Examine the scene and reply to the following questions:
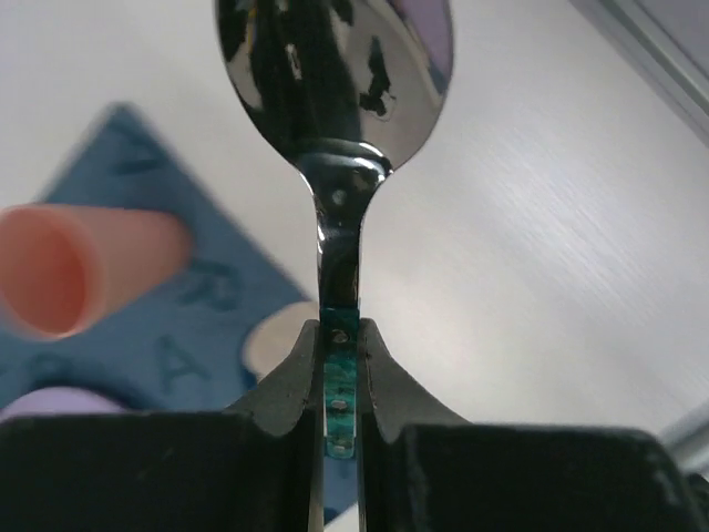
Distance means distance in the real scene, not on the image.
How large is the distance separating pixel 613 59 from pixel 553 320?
20.4cm

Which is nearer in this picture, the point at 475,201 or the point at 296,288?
the point at 475,201

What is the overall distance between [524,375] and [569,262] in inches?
4.02

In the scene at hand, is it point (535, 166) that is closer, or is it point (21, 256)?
point (21, 256)

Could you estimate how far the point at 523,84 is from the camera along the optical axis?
0.332m

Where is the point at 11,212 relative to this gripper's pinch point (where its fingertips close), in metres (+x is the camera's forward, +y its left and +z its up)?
(0.112, 0.205, 0.055)

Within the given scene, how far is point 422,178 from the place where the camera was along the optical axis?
35.7 cm

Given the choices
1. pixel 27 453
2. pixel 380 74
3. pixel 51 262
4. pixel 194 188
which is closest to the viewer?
pixel 27 453

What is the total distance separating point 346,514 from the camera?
1.380 feet

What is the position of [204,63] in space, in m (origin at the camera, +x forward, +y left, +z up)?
(0.379, 0.132, 0.182)

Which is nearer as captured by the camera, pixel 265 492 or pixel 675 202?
pixel 265 492

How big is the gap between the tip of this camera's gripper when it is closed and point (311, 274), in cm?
24.2

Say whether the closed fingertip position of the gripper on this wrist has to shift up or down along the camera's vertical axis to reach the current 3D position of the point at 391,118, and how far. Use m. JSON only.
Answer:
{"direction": "up", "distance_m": 0.060}

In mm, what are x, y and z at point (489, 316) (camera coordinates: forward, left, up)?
(365, -113, -39)

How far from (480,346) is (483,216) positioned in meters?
0.110

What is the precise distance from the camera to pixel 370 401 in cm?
8.2

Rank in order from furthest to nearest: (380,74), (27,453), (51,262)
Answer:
(51,262), (380,74), (27,453)

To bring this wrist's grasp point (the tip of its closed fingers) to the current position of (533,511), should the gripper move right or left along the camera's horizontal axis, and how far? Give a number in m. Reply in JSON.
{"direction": "right", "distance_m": 0.016}

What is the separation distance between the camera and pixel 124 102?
39.9 cm

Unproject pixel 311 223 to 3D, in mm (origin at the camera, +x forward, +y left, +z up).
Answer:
(381, 37, 41)

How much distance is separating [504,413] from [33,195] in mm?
500

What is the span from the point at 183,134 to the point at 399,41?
338 millimetres

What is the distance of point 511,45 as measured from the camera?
33.0cm

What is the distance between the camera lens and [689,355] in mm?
340

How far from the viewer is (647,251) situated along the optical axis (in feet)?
1.095

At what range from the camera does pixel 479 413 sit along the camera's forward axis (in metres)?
0.380

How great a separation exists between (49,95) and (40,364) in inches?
10.90
